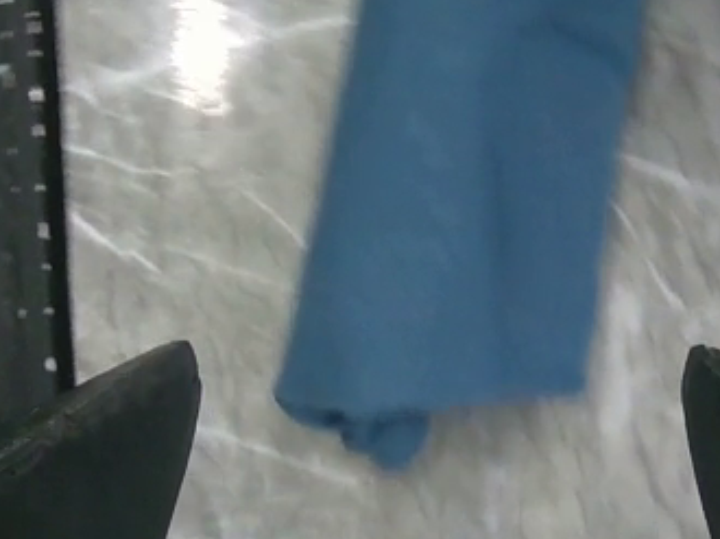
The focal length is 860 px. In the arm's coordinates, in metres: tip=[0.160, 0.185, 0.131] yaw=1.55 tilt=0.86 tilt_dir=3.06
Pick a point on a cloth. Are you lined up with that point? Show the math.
Cloth: at (452, 267)
Spot straight below the gripper: (432, 340)
Offset right in the image ≈ 0.005 m
Offset up in the image ≈ 0.017 m
Image right, in the arm's axes = (cos(yaw), sin(yaw)) = (cos(1.55), sin(1.55)) = (0.021, 1.000)
Image up, in the arm's axes = (-sin(yaw), cos(yaw)) = (-1.000, 0.021)
Move = offset right * image right + offset up * image up = 0.005 * (0.021, 1.000) + 0.017 * (-1.000, 0.021) = (-0.017, 0.005) m
Target = tip + move = (0.160, 0.185) + (-0.017, 0.005) = (0.143, 0.190) m
Distance to move = sqrt((-0.017)^2 + 0.005^2) = 0.018 m
Lined up (within 0.02 m)? 0.018 < 0.02, so yes
